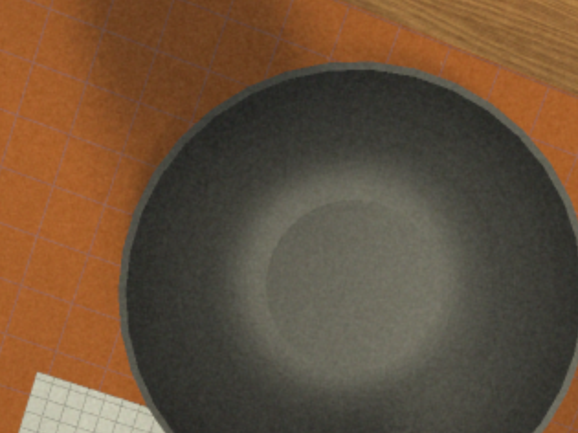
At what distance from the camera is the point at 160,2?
1.230 ft

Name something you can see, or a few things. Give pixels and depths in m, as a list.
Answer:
- bowl (355, 294): 0.377 m

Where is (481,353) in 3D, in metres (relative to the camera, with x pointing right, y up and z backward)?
(0.086, -0.061, -0.368)

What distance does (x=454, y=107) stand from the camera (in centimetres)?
33.6

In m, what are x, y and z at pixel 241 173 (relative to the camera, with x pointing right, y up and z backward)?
(-0.020, 0.018, -0.361)

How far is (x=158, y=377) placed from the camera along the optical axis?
349 millimetres

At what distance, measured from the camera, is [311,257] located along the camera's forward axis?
0.376 meters

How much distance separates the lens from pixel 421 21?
1145 mm

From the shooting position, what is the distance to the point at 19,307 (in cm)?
38.8

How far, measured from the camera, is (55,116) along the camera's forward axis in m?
0.381

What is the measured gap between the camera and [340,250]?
14.77 inches
